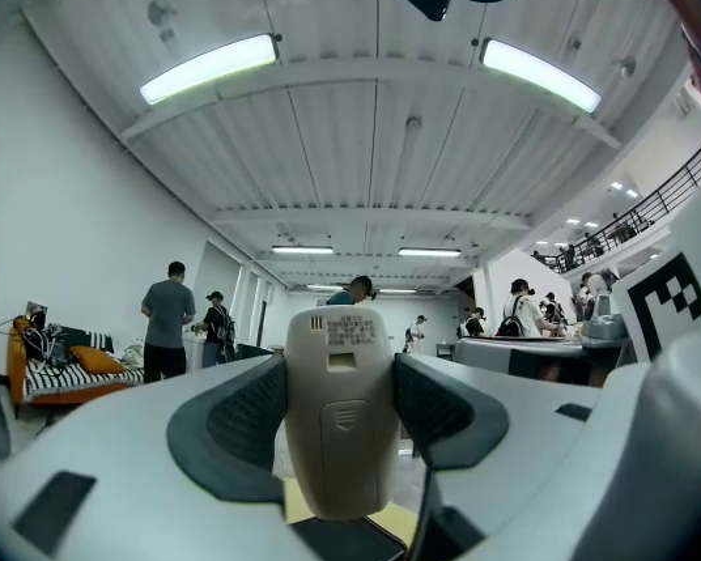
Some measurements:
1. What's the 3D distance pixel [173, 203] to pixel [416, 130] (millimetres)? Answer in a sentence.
distance from pixel [173, 203] to pixel [416, 130] is roughly 3546 millimetres
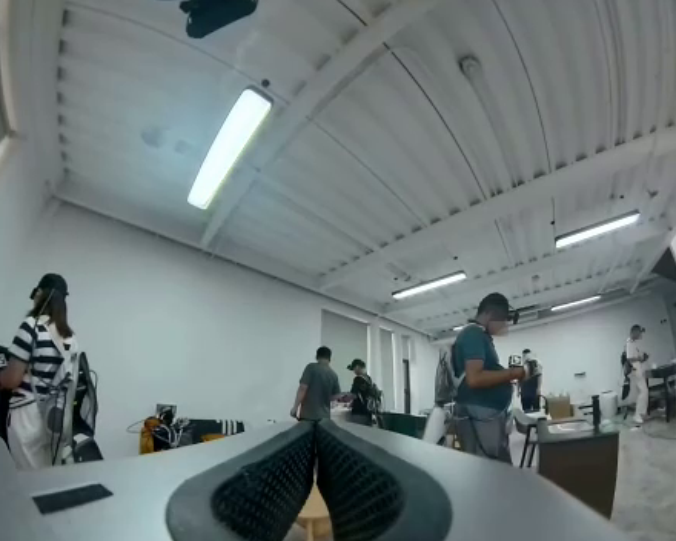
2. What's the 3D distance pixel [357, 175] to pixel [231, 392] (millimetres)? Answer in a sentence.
distance from pixel [357, 175] to pixel [231, 392] is roughly 3139 millimetres
